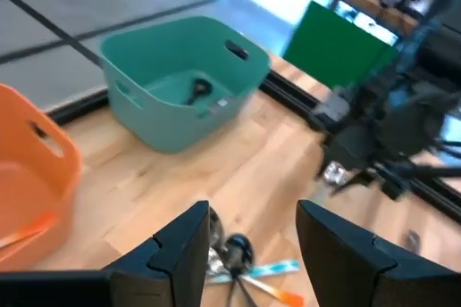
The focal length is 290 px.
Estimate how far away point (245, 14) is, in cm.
293.0
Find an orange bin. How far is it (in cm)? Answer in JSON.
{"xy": [8, 169], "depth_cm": 37.2}
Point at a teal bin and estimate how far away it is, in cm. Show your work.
Position in the image: (163, 54)
Opposite edges: (110, 100), (268, 66)
Size in pixels = √((268 - 110)² + (100 - 66)²) = 162 px
Physical size ≈ 28.3 cm
Distance = focal length · physical size / size in pixels = 290 · 28.3 / 162 = 50.7 cm
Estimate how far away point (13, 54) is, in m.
1.627
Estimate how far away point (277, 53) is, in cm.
258.9
